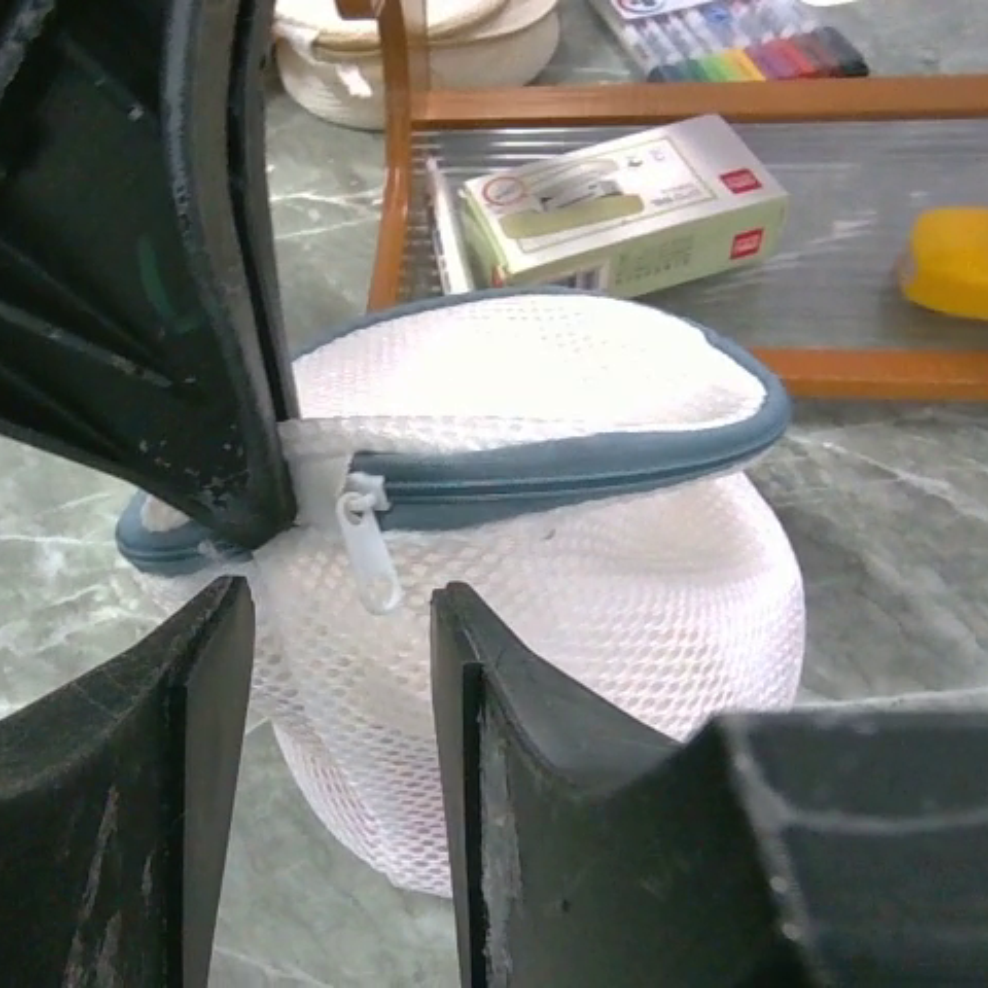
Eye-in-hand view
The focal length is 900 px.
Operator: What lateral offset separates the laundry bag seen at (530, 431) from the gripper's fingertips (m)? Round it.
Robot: right by 0.03
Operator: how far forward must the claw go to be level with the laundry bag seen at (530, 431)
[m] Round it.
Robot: 0.03
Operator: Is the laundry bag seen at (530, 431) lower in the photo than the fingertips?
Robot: no
